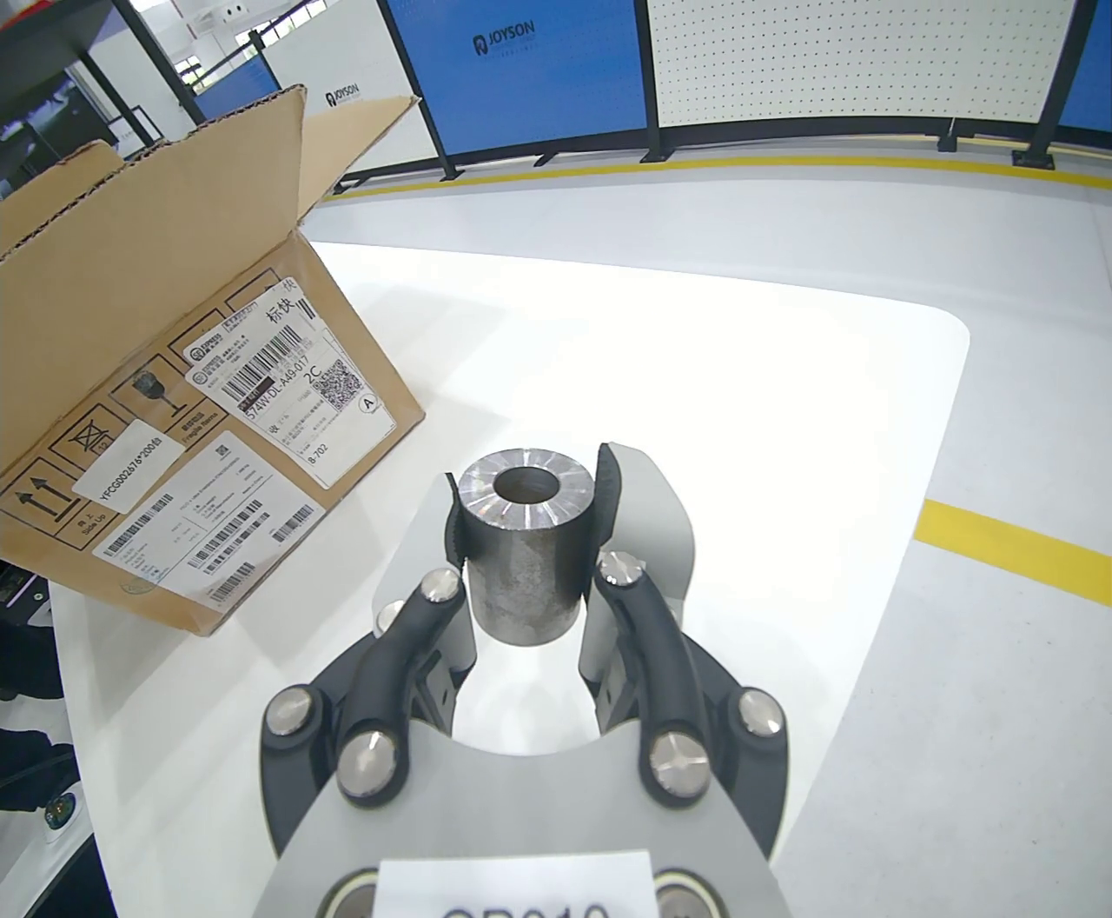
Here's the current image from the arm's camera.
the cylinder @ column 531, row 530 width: 0.032 m.
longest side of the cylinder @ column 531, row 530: 0.057 m.
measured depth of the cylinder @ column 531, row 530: 0.101 m.
